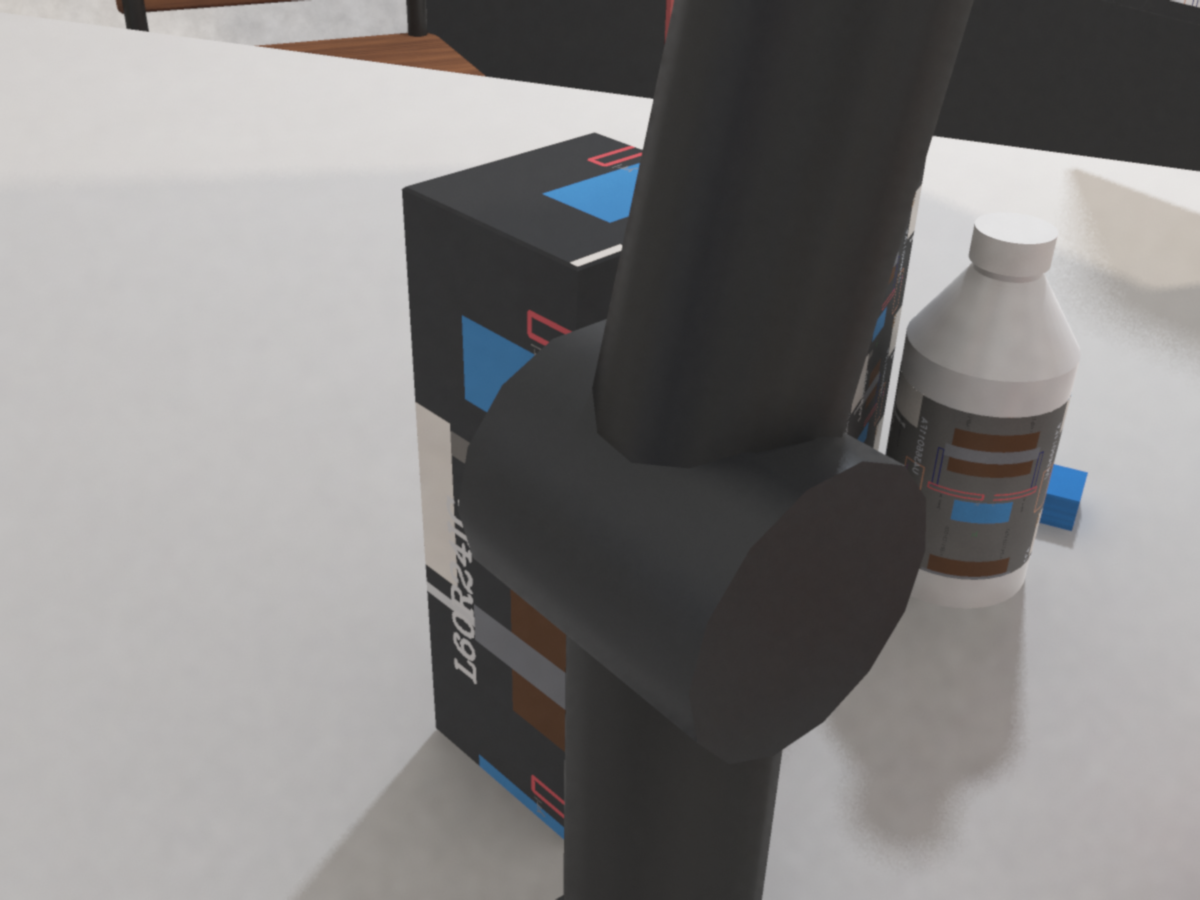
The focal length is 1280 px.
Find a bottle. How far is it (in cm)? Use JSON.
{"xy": [985, 411], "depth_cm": 48.0}
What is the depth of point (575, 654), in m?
0.262
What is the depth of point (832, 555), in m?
0.229
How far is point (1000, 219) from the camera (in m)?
0.481
